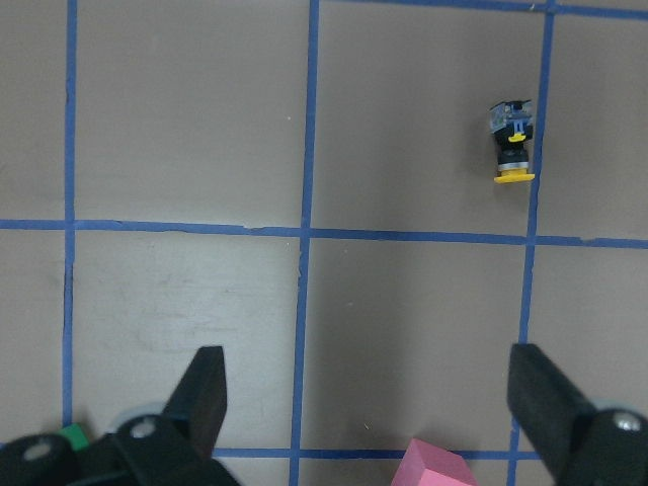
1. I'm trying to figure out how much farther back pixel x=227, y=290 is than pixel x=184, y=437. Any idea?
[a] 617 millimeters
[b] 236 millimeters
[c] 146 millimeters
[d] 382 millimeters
[d]
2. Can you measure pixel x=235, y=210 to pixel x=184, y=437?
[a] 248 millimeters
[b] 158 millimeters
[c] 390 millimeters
[c]
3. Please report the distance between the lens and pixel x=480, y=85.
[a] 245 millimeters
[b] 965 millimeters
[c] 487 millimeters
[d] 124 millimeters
[c]
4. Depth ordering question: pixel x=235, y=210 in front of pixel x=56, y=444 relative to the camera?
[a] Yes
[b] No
[b]
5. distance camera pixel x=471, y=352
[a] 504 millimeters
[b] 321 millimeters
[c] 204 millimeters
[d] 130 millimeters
[a]
